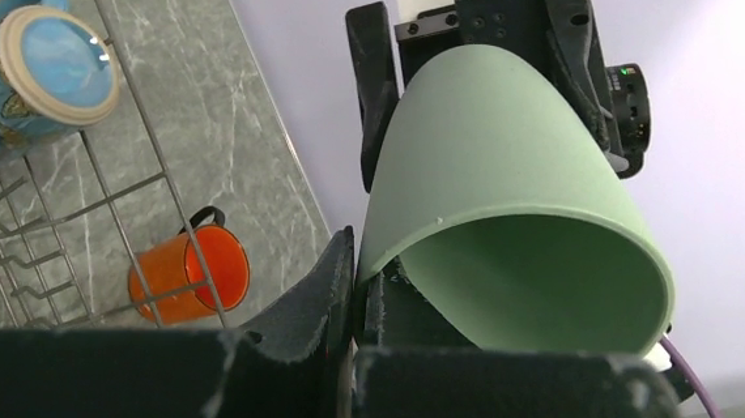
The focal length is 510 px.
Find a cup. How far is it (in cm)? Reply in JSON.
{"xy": [514, 201], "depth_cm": 10.1}
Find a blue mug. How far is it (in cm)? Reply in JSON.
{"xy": [46, 82], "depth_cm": 32.2}
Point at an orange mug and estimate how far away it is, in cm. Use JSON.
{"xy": [171, 267], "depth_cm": 47.9}
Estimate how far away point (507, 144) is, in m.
0.119
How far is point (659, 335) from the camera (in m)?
0.124
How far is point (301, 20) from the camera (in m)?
0.875
